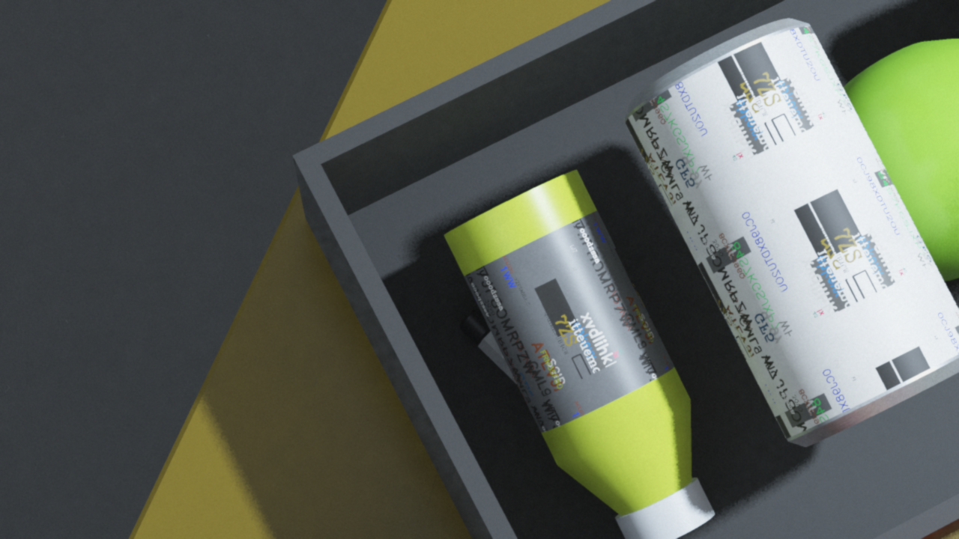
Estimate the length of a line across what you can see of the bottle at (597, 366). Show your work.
Real size ≈ 4.8 cm
Endpoints: (525, 402), (659, 336)
Size in the image = √((659 - 525)² + (402 - 336)²) = 149 px
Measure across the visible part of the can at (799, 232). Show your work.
Real size ≈ 12.2 cm
Endpoints: (707, 51), (889, 407)
Size in the image = √((889 - 707)² + (407 - 51)²) = 400 px
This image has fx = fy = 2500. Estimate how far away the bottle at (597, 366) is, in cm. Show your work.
Depth = focal length × real size / size in the image = 2500 × 4.8 / 149 = 80.5 cm
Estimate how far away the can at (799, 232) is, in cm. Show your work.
Depth = focal length × real size / size in the image = 2500 × 12.2 / 400 = 76.2 cm
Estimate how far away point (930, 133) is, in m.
0.797
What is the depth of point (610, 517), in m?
0.847
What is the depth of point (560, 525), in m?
0.846
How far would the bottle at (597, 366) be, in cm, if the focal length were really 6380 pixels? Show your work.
Depth = focal length × real size / size in the image = 6380 × 4.8 / 149 = 205.5 cm
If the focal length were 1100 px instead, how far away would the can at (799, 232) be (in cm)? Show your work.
Depth = focal length × real size / size in the image = 1100 × 12.2 / 400 = 33.5 cm
